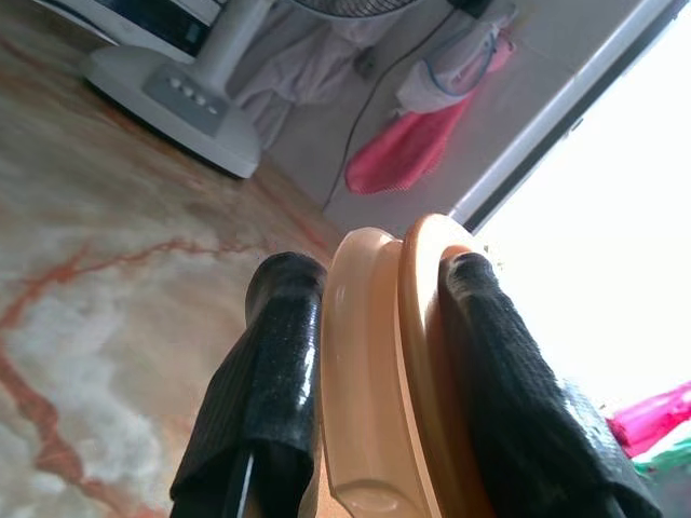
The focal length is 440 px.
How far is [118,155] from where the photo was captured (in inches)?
16.70

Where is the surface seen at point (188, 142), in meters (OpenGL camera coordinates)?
(-0.197, 0.145, -0.534)

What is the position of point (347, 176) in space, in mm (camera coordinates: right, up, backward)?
(-5, 158, -814)

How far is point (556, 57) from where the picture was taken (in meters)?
0.699

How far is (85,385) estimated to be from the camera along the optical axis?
0.219 metres

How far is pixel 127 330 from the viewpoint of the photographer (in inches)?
10.38

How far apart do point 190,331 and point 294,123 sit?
68.0 cm

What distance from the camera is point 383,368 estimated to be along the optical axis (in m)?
0.076

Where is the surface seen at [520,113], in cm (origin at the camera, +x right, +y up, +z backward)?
(28.5, 24.8, -73.1)

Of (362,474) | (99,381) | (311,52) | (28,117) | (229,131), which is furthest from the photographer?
(311,52)

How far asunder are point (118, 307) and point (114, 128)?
27.7 cm

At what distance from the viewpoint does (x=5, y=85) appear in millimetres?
386

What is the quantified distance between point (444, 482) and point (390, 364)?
0.020 metres

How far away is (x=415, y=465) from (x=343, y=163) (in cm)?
82.2

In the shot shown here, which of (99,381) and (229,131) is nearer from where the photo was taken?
(99,381)

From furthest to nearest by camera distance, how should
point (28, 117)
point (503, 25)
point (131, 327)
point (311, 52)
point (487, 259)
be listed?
point (311, 52) → point (503, 25) → point (28, 117) → point (131, 327) → point (487, 259)

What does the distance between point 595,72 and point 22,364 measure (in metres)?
0.835

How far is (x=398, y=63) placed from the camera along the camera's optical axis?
2.532 feet

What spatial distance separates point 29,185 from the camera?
307 millimetres

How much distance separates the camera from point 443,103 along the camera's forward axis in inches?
28.10

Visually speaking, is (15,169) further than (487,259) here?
Yes

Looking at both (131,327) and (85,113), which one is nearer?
(131,327)

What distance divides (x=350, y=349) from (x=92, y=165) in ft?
1.271
